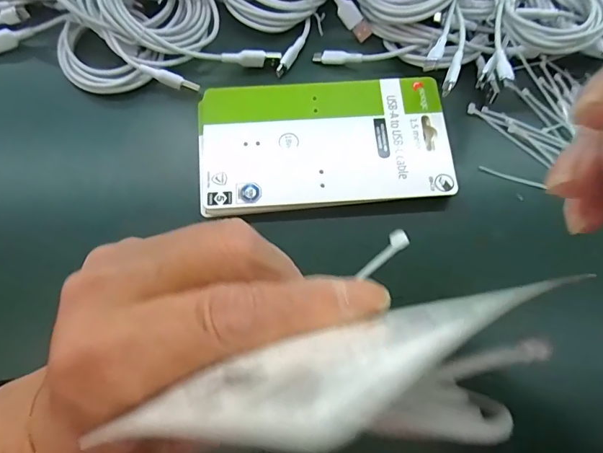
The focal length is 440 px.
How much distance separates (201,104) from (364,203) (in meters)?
0.145

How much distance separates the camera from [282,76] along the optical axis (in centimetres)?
34.9

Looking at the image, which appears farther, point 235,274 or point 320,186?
point 320,186

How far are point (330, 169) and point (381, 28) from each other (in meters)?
0.130

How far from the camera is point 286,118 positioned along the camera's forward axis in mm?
328

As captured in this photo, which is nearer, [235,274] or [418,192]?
[235,274]

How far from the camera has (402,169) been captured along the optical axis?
1.029 ft

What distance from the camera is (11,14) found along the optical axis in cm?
33.9

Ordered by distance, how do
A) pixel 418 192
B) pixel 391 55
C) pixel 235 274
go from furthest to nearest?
pixel 391 55 → pixel 418 192 → pixel 235 274

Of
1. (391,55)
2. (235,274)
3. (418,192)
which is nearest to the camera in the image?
(235,274)

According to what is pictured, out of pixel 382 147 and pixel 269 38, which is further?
pixel 269 38

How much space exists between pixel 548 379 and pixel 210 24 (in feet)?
1.137

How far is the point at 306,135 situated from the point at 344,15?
0.357 ft

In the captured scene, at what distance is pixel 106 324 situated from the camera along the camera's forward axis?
0.422ft

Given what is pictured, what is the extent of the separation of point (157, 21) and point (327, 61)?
136 millimetres

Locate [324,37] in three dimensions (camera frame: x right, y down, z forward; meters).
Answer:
(0.019, -0.155, 0.360)

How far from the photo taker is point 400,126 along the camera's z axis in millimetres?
324

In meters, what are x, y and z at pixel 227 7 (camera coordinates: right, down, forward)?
(-0.060, -0.176, 0.353)

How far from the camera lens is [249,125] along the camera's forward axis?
1.065 ft

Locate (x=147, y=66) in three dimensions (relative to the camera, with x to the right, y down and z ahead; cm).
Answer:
(-11.6, -12.1, 33.0)

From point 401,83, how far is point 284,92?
8.9 centimetres

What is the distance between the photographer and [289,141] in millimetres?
321

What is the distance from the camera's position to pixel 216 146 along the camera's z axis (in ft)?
1.052
